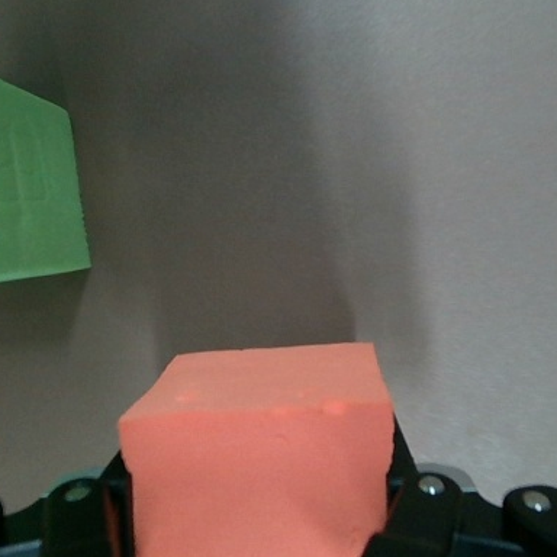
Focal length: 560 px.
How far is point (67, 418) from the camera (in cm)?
20.8
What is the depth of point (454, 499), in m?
0.109
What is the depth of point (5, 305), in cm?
21.2
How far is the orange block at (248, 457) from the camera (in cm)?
12.4
